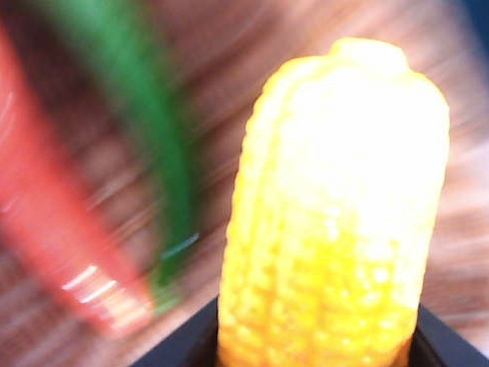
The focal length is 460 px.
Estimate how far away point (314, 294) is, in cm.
8.1
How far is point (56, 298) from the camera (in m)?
0.199
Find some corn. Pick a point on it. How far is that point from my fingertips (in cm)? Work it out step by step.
Where the fingertips would meet: pixel (315, 304), depth ≈ 12.3 cm
Corn: pixel (346, 153), depth ≈ 8.1 cm
Ahead = object depth − fingertip depth = 8.1 − 12.3 = -4.2 cm
Right of the fingertips ≈ 0.5 cm
Down from the fingertips ≈ -3.7 cm
Total distance = √(ahead² + right² + down²) = √((-4.2)² + 0.5² + (-3.7)²) = 5.6 cm
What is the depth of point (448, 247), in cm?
20.5
